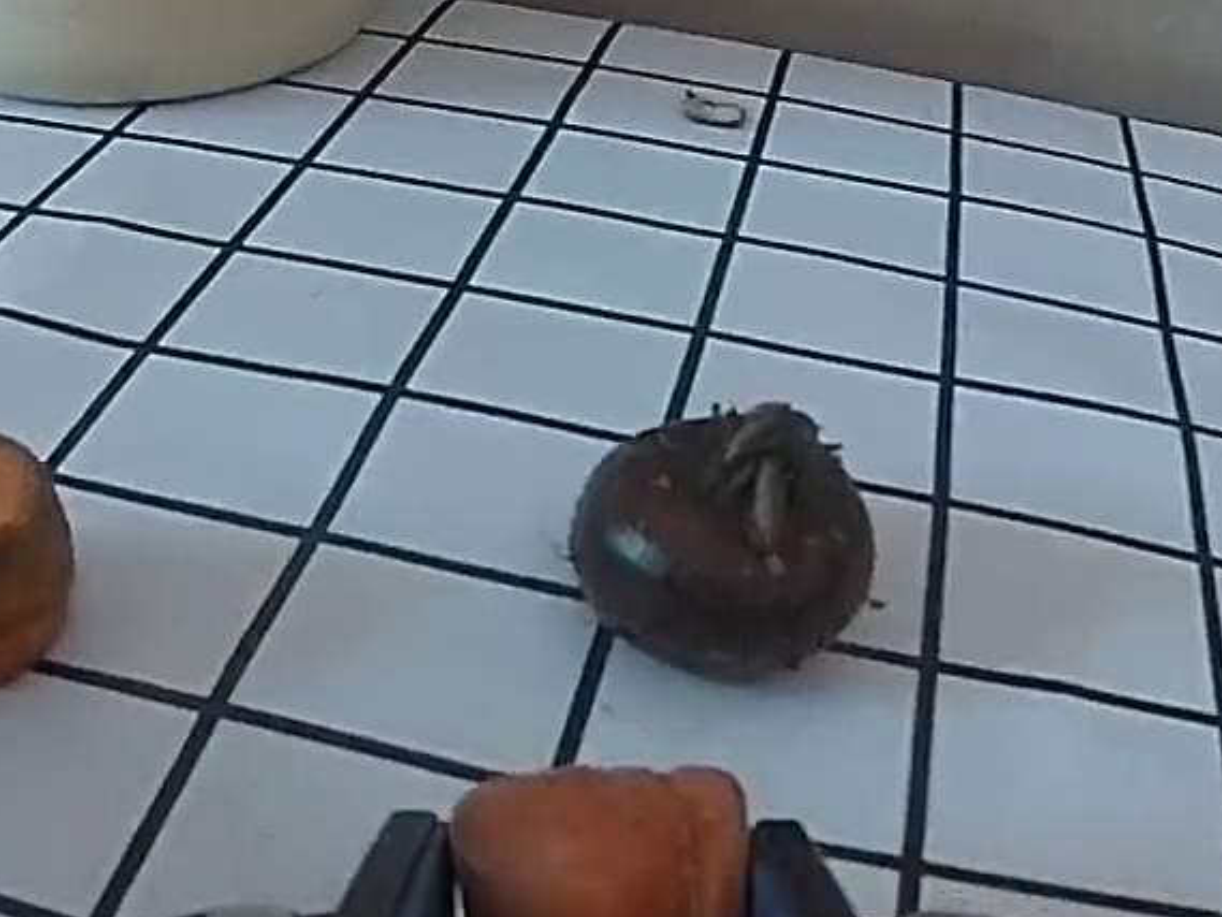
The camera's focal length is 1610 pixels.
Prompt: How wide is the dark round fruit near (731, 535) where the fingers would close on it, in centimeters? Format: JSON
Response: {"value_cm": 4.2}

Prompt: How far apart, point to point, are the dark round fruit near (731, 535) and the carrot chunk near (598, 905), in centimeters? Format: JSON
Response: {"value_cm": 9.2}

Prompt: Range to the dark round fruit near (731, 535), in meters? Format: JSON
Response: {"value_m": 0.217}

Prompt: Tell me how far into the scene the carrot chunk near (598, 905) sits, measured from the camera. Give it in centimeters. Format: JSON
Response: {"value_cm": 13.2}

